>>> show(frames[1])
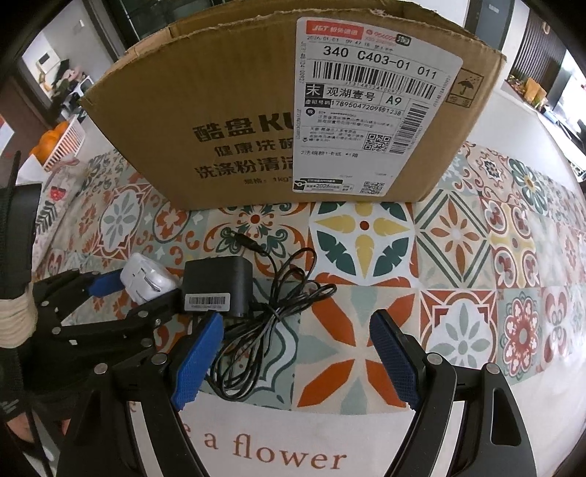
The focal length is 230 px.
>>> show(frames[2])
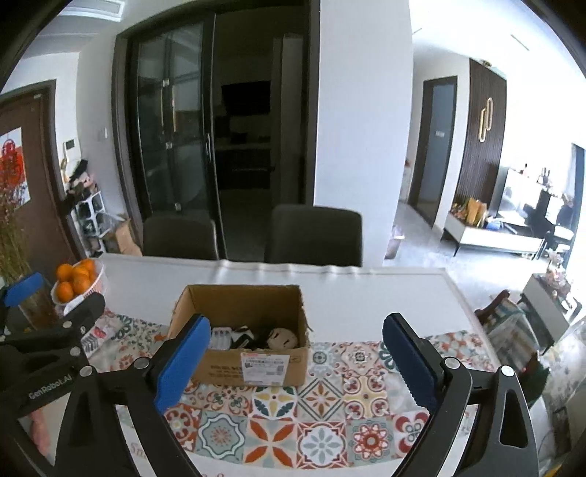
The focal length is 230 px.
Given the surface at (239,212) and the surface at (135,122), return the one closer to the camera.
the surface at (135,122)
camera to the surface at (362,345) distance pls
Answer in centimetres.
Roughly 48.3 cm from the viewpoint.
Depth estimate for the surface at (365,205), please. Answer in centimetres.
About 150.0 cm from the camera.
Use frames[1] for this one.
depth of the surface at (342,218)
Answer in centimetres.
The depth is 18.4 cm.
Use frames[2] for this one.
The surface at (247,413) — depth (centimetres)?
Somewhere near 34.6 cm.
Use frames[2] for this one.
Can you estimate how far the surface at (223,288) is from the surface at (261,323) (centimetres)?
roughly 12.5 cm
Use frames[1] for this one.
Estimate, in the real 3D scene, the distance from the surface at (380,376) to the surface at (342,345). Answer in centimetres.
Roughly 3.8 cm in a straight line.
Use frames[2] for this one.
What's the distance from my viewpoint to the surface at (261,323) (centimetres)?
Approximately 48.4 cm.
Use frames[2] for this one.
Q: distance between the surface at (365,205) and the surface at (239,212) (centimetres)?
Around 177.8 cm.
